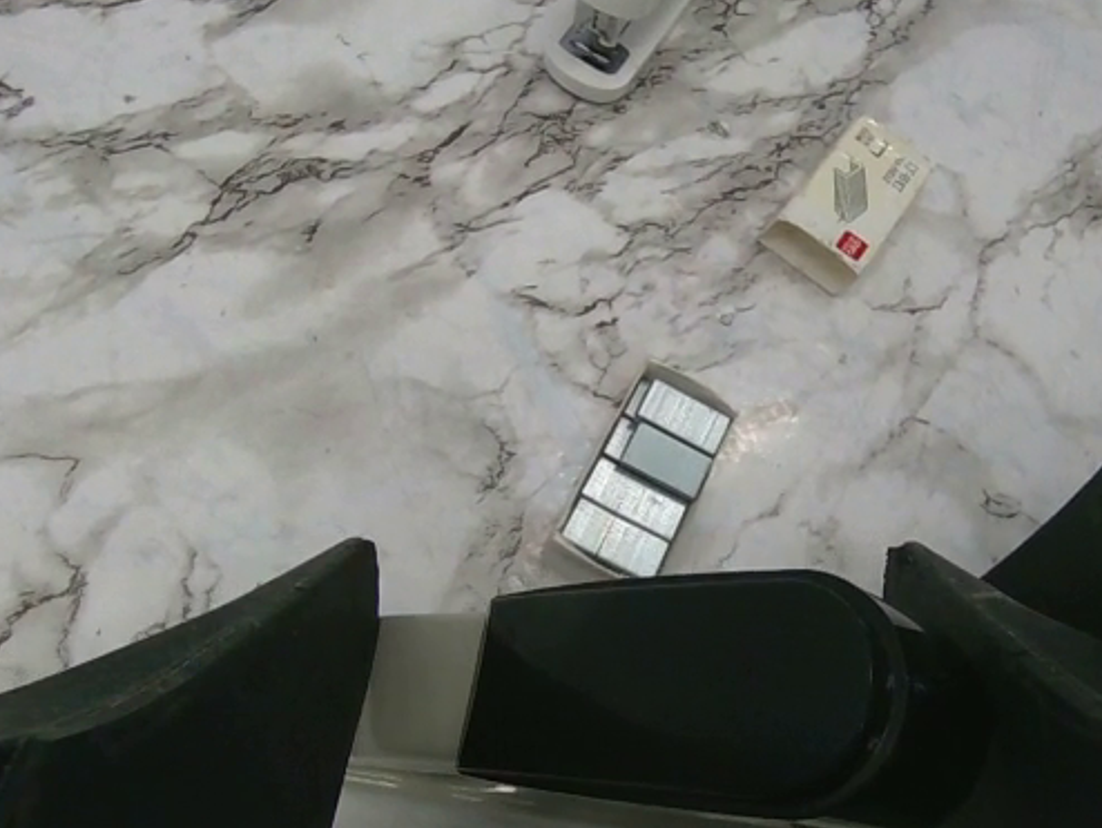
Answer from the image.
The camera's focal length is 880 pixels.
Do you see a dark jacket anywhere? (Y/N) N
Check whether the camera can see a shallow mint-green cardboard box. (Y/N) N
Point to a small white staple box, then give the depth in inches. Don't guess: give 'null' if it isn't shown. (848, 199), 10.7 inches
